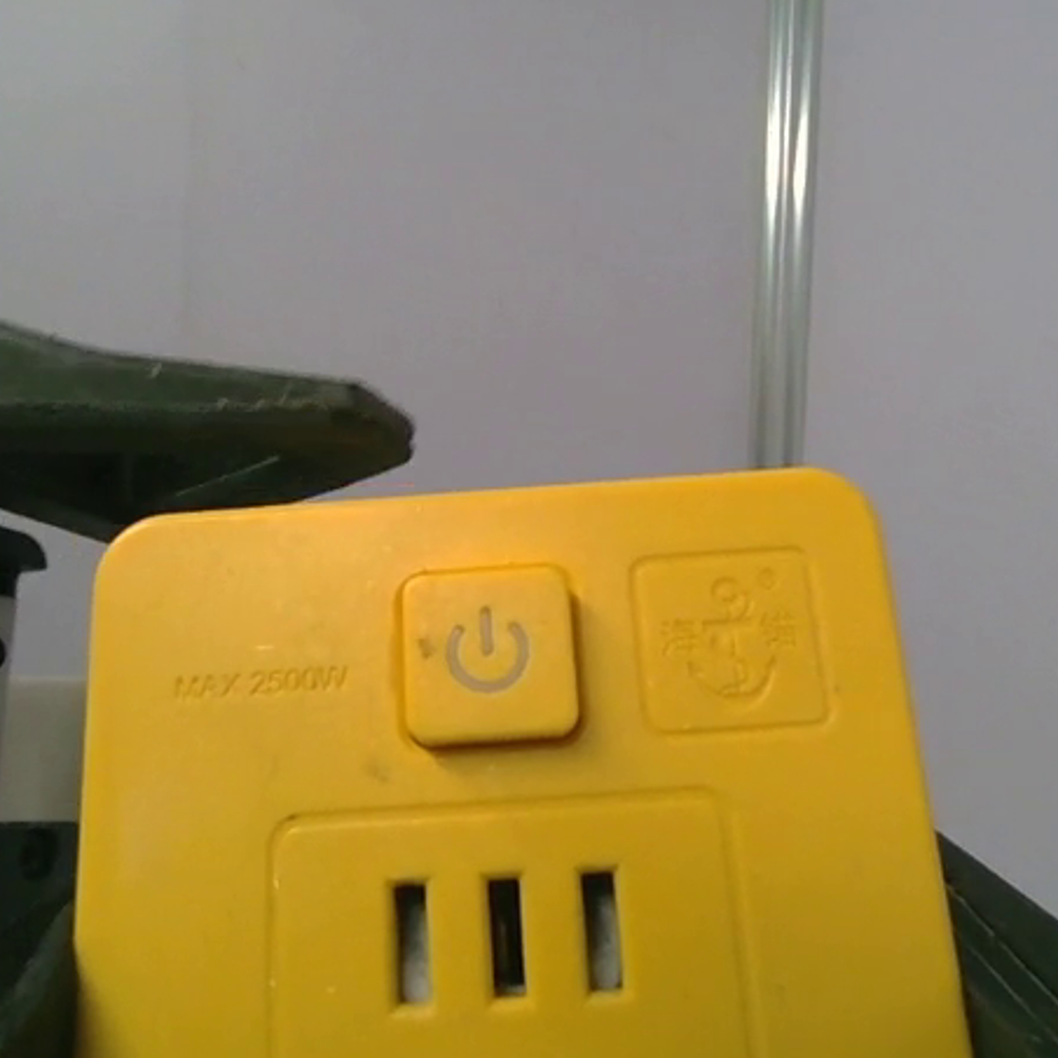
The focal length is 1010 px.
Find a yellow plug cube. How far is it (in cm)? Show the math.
Position in the image: (511, 834)
Edges: (87, 778), (921, 778)
Size in pixels = 921 - 87 = 834 px
Physical size ≈ 5.7 cm
Distance from the camera = focal length * physical size / size in pixels = 1010 * 5.7 / 834 = 6.9 cm
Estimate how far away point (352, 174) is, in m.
0.599
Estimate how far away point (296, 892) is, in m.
0.065
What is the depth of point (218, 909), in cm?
6.6
